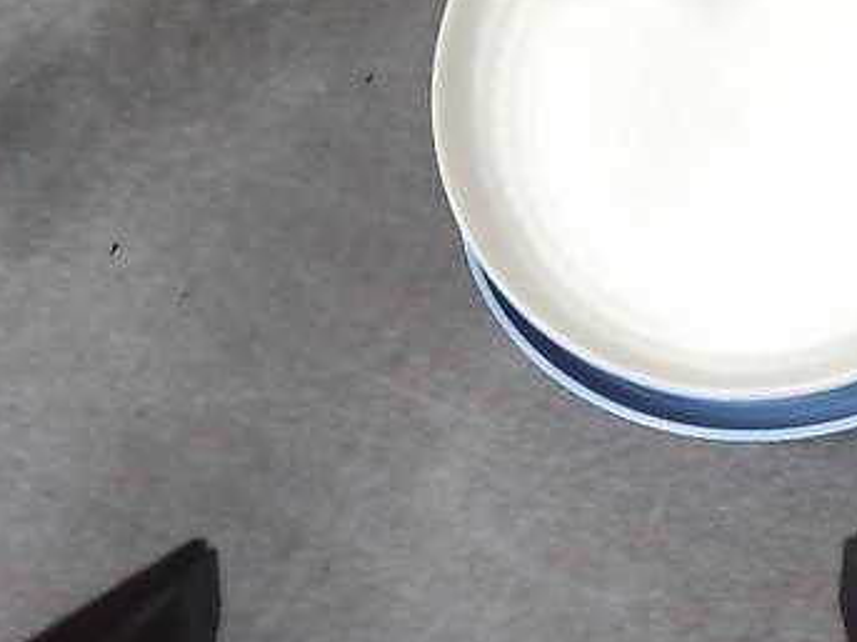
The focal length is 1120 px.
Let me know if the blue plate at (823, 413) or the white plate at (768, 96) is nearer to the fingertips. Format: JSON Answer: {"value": "blue plate"}
